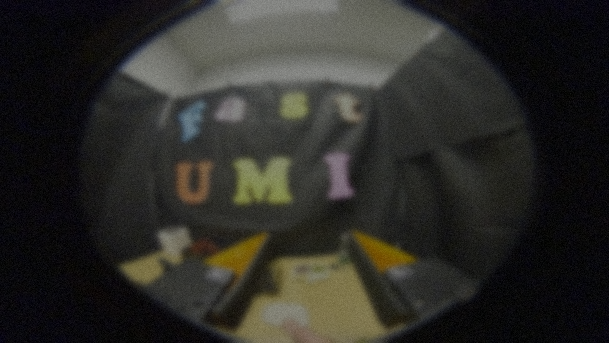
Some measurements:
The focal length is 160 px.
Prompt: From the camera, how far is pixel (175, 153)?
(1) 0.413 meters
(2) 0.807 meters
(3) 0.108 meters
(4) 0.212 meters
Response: (2)

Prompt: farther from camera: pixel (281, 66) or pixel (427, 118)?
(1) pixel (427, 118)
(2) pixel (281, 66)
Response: (2)

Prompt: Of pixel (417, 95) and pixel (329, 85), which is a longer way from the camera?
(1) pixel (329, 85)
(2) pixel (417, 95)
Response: (1)

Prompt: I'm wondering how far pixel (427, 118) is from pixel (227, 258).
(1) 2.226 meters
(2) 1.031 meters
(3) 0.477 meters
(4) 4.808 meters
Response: (2)

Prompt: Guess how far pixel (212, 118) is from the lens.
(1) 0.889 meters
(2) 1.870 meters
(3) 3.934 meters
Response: (1)

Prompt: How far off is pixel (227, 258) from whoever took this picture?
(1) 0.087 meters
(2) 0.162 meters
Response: (1)

